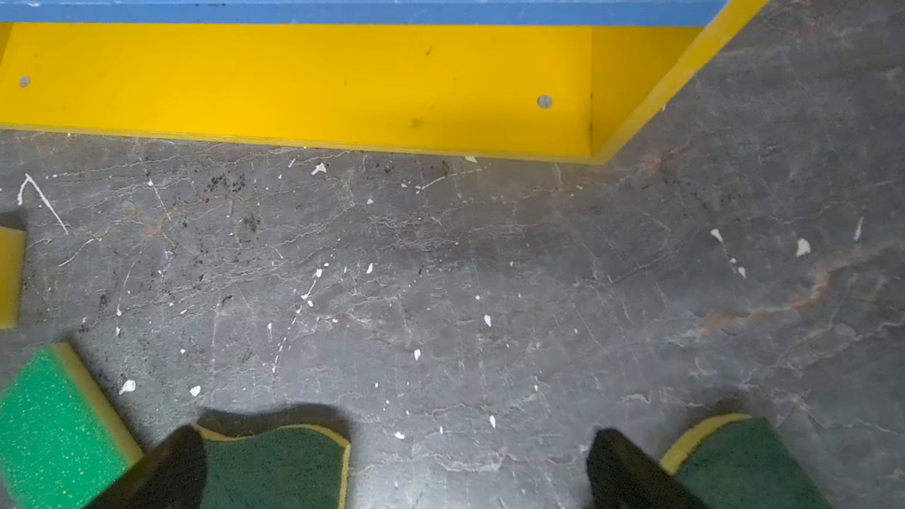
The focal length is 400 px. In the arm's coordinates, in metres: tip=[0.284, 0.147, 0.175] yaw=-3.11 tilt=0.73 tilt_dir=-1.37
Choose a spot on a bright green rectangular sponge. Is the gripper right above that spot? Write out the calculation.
Bright green rectangular sponge: at (56, 440)
Where the gripper would land: (432, 369)
Gap right in the image ≈ -0.245 m
Gap up in the image ≈ -0.042 m
Image right, in the arm's axes = (cos(yaw), sin(yaw)) = (cos(-3.11), sin(-3.11)) = (-1.000, -0.032)
Image up, in the arm's axes = (-sin(yaw), cos(yaw)) = (0.032, -1.000)
Move = gap right · image right + gap up · image up = -0.245 · (-1.000, -0.032) + (-0.042) · (0.032, -1.000) = (0.244, 0.050) m
Target = tip + move = (0.284, 0.147) + (0.244, 0.050) = (0.528, 0.197) m
Length of the move = √(0.244² + 0.050²) = 0.249 m
Lined up (within 0.02 m)? 0.249 ≥ 0.02, so no
